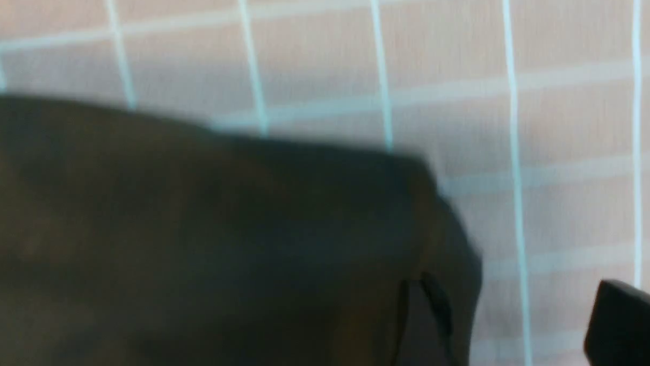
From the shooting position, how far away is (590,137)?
181mm

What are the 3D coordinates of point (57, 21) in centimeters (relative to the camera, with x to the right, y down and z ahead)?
(-9.4, -5.7, 17.6)

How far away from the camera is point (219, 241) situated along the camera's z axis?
18.8 cm

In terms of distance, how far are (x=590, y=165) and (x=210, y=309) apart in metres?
0.156

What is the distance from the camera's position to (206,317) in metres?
0.192

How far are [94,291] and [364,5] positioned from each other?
0.487ft

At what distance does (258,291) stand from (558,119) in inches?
5.16

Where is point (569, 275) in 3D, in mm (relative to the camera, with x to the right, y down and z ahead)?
(98, 37, 193)

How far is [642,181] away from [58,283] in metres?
0.228

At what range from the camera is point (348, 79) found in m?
0.179

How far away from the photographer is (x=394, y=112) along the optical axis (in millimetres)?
181

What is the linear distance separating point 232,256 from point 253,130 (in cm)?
4.9

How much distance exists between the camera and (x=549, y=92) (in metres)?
0.178

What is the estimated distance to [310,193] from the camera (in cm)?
18.6

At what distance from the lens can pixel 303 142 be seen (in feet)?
0.604

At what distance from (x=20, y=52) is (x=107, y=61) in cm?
3.1

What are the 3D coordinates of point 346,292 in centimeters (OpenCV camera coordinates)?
(0.9, 4.3, 19.0)

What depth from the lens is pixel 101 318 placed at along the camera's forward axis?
0.193m
